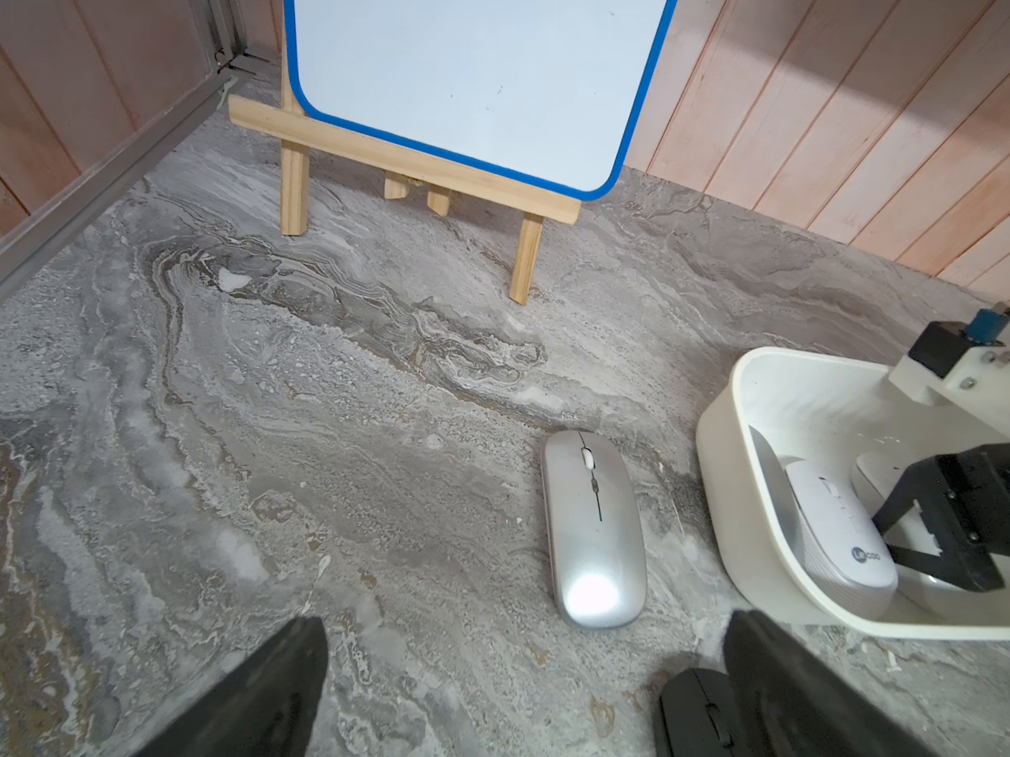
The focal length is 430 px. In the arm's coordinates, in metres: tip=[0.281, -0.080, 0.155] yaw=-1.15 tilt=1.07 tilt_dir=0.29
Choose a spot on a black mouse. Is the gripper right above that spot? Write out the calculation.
Black mouse: pixel (698, 727)
Spot straight below the gripper: (459, 659)
Error right in the image ~ 0.114 m
Error up in the image ~ -0.027 m
Image right, in the arm's axes = (cos(yaw), sin(yaw)) = (cos(-1.15), sin(-1.15)) = (0.408, -0.913)
Image up, in the arm's axes = (-sin(yaw), cos(yaw)) = (0.913, 0.408)
Move = error right * image right + error up * image up = 0.114 * (0.408, -0.913) + (-0.027) * (0.913, 0.408) = (0.022, -0.115) m
New position = tip + move = (0.281, -0.080) + (0.022, -0.115) = (0.303, -0.195) m
Distance to move = sqrt(0.022**2 + (-0.115)**2) = 0.117 m
Lined up (within 0.02 m)? 0.117 >= 0.02, so no
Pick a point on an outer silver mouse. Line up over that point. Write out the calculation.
Outer silver mouse: pixel (597, 550)
Spot straight below the gripper: (459, 659)
Error right in the image ~ 0.068 m
Error up in the image ~ 0.046 m
Image right, in the arm's axes = (cos(yaw), sin(yaw)) = (cos(-1.15), sin(-1.15)) = (0.408, -0.913)
Image up, in the arm's axes = (-sin(yaw), cos(yaw)) = (0.913, 0.408)
Move = error right * image right + error up * image up = 0.068 * (0.408, -0.913) + 0.046 * (0.913, 0.408) = (0.070, -0.043) m
New position = tip + move = (0.281, -0.080) + (0.070, -0.043) = (0.351, -0.123) m
Distance to move = sqrt(0.070**2 + (-0.043)**2) = 0.082 m
Lined up before the move (within 0.02 m)? 0.082 >= 0.02, so no
